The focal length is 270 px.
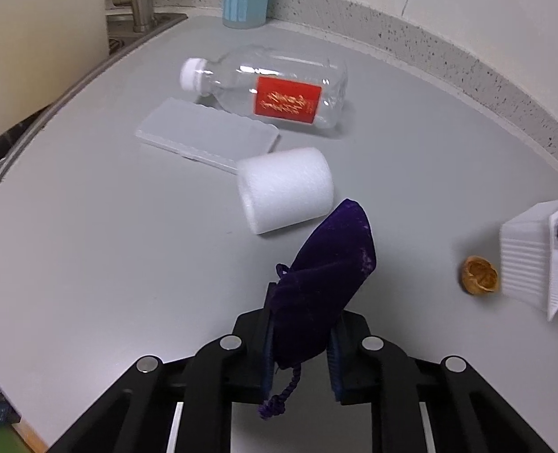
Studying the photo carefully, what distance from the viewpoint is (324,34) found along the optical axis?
316mm

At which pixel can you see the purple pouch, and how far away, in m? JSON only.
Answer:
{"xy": [324, 279], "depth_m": 0.098}

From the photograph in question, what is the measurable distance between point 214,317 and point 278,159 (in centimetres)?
9.3

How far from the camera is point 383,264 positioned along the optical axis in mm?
166

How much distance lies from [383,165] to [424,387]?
179mm

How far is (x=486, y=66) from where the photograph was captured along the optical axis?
9.63 inches

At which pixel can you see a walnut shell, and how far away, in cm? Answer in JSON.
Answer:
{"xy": [479, 275], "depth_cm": 16.2}

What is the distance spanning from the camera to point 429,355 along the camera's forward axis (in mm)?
139

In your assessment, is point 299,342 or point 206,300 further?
point 206,300

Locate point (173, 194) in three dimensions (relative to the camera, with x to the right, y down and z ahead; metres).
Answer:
(-0.073, -0.022, 0.176)

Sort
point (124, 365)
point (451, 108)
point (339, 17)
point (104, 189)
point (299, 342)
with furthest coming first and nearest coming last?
point (339, 17), point (451, 108), point (104, 189), point (124, 365), point (299, 342)

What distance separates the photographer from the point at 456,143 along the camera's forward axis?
235 mm

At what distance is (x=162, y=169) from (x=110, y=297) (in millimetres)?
97

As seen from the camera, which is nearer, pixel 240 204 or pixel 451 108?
pixel 240 204

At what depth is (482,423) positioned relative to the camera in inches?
1.65

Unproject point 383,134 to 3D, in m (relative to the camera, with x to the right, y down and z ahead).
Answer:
(0.094, -0.084, 0.223)

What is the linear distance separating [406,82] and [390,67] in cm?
3.5

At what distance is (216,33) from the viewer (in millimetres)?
295

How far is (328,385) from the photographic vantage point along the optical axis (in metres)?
0.130
